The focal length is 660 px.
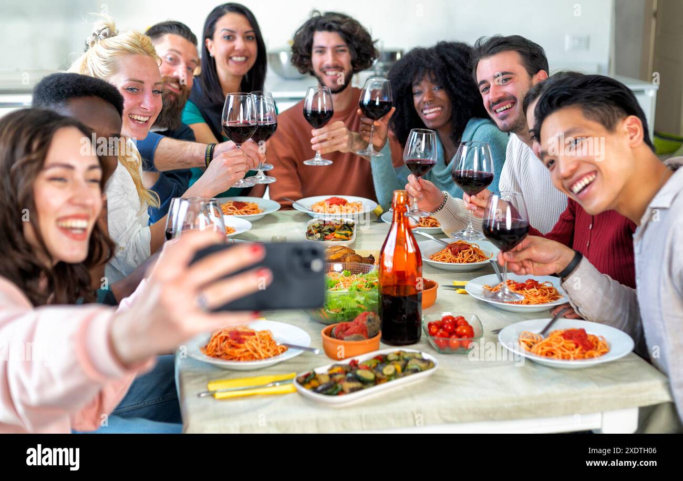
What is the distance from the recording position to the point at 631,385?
3.88 ft

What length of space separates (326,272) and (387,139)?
4.18 ft

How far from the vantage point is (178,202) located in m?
1.34

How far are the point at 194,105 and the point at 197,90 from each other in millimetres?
129

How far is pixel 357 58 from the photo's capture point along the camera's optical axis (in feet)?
10.9

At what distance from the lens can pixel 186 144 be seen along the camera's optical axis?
2.68 metres

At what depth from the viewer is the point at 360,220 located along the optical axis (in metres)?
2.51

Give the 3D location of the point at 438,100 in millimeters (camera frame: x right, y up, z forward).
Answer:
(434, 629, 2975)

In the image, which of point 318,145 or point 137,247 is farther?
point 318,145

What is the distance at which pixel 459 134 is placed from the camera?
3.00 meters

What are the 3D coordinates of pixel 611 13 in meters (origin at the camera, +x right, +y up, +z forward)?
(2.09, 1.76, 5.14)

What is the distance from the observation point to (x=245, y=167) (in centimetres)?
216

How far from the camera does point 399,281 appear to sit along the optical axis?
140 centimetres

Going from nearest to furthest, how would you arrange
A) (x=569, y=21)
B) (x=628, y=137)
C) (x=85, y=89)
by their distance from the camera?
1. (x=628, y=137)
2. (x=85, y=89)
3. (x=569, y=21)

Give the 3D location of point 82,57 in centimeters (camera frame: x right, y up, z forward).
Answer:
(-91, 64, 233)

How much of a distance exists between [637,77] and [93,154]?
591cm

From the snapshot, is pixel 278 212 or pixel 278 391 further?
pixel 278 212

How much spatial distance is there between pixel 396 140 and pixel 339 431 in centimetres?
228

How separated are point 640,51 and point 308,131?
4005mm

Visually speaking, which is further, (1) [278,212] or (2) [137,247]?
(1) [278,212]

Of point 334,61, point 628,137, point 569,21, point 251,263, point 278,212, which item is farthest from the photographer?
point 569,21

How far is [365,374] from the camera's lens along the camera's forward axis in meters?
1.15

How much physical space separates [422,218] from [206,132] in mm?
1402
